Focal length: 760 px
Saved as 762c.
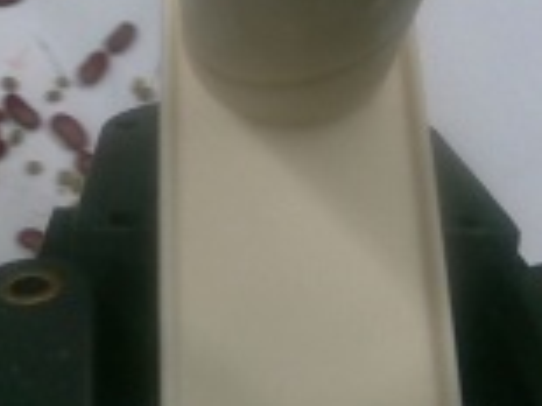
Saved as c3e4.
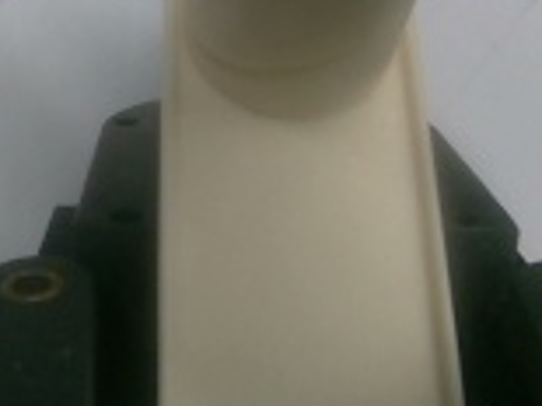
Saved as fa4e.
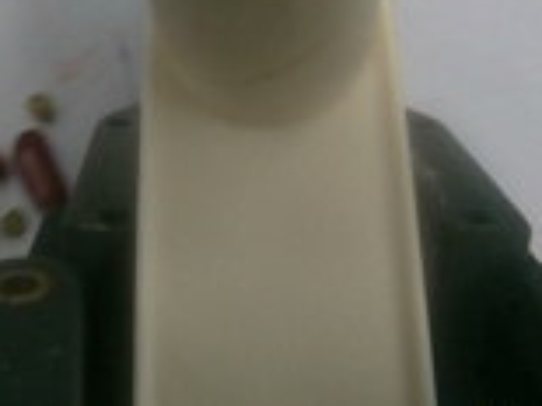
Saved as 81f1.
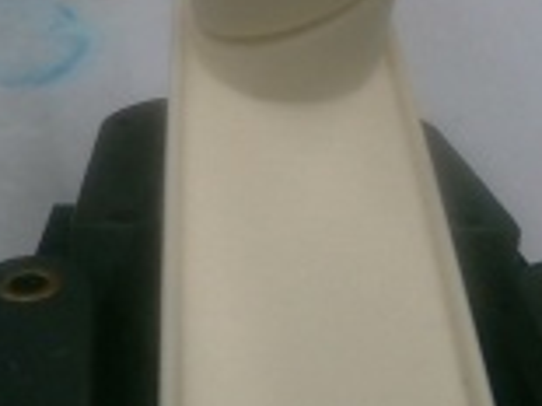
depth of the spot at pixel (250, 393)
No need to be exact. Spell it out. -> three inches
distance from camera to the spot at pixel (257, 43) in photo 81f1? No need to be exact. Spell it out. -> four inches
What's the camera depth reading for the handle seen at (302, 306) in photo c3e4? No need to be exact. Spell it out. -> three inches
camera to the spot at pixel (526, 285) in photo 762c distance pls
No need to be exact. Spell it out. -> three inches
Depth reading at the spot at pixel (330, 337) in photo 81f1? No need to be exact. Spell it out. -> three inches
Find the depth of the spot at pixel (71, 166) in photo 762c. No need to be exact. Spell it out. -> ten inches
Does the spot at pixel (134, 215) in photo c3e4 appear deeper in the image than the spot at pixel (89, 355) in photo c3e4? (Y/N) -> Y
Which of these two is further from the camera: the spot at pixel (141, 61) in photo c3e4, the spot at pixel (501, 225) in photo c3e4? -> the spot at pixel (141, 61) in photo c3e4
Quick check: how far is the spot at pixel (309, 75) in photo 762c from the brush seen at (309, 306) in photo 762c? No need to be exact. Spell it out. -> one inch
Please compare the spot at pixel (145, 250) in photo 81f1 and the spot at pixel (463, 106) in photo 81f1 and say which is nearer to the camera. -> the spot at pixel (145, 250) in photo 81f1
